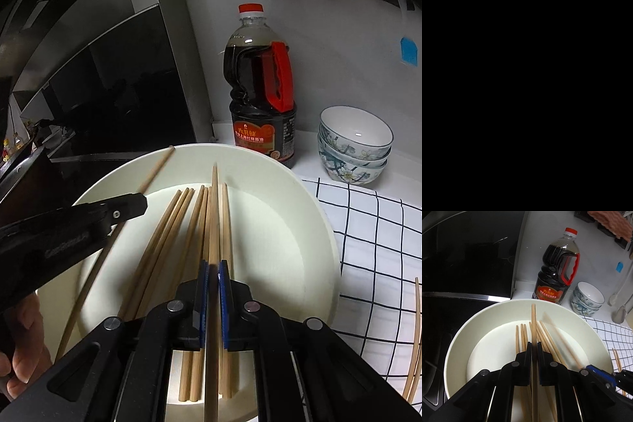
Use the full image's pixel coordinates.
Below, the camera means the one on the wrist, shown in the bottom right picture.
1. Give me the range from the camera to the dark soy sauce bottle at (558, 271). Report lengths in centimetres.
22.7 cm.
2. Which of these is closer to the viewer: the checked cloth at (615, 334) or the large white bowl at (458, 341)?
The large white bowl.
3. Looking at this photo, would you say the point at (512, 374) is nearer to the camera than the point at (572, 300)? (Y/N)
Y.
